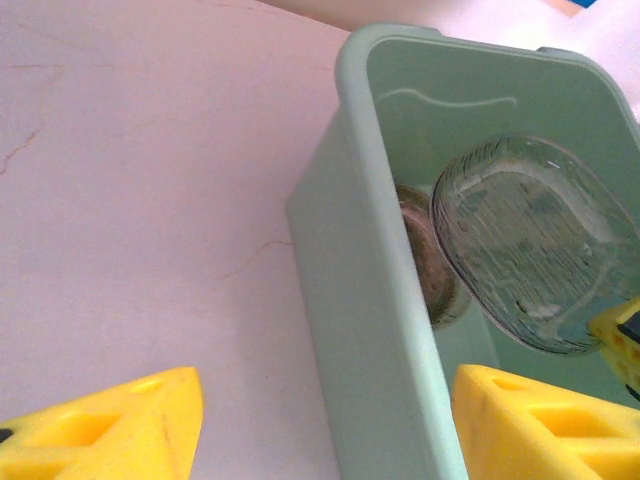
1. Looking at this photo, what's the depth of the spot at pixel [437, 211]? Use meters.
~0.260 m.
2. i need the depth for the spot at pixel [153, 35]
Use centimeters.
~38.6 cm.
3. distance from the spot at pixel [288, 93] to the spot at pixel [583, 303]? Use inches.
~13.2 in.
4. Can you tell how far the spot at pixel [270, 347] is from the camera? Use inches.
~13.2 in.
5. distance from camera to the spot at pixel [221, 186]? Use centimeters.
~36.4 cm.
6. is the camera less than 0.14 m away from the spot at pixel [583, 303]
No.
